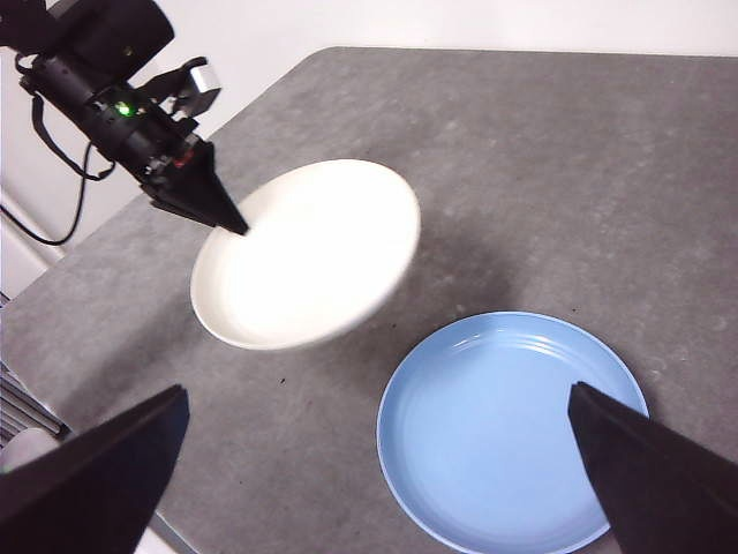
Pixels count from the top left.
how far ahead of the gripper tips is the white plate located at x=306, y=255 along its axis
I need it in centimetres. The white plate located at x=306, y=255 is 30.5 centimeters ahead.
Could you tell me how far to the left or right the white plate located at x=306, y=255 is from the fingers? I need it in centimetres. 6.0 centimeters to the left to line up with the white plate located at x=306, y=255.
